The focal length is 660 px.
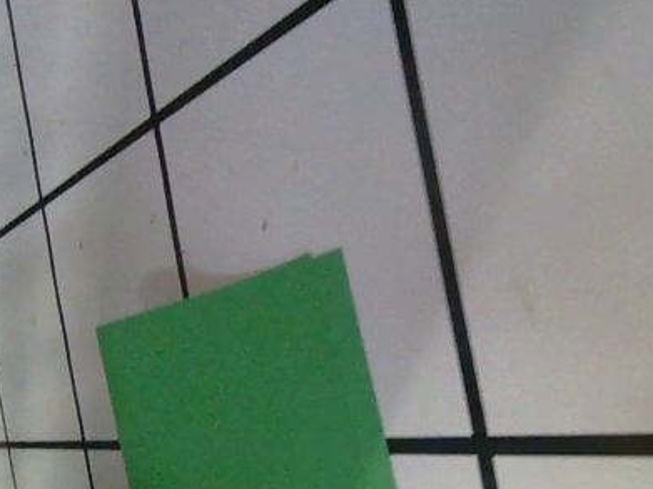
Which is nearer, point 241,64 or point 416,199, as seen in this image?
point 416,199

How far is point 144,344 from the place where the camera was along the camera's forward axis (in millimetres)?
221

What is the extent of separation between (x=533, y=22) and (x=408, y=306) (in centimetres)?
5.9

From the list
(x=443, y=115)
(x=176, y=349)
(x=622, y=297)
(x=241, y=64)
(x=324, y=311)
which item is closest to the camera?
(x=622, y=297)

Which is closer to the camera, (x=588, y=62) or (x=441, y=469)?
(x=588, y=62)

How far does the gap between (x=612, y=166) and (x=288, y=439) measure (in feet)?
0.34

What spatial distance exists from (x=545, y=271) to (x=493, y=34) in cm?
4.3

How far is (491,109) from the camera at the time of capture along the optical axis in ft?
0.39

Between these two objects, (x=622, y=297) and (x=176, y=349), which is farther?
(x=176, y=349)

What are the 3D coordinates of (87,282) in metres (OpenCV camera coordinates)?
(-0.089, 0.015, 0.256)

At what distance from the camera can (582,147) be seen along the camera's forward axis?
0.11 meters

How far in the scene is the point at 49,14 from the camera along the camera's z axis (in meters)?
0.26

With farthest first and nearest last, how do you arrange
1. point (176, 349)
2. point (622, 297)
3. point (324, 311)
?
point (176, 349) → point (324, 311) → point (622, 297)

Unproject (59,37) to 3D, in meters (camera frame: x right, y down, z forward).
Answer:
(-0.097, -0.075, 0.259)

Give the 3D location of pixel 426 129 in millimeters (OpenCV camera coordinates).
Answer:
(20, -23, 131)

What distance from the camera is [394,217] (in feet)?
0.45

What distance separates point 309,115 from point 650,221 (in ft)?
0.27

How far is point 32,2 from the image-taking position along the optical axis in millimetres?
275

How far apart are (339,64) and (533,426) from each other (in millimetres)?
87

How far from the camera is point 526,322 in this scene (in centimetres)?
11.6

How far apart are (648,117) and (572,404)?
0.05 meters

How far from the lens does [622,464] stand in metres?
0.10

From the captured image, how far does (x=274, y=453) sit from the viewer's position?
0.558 ft
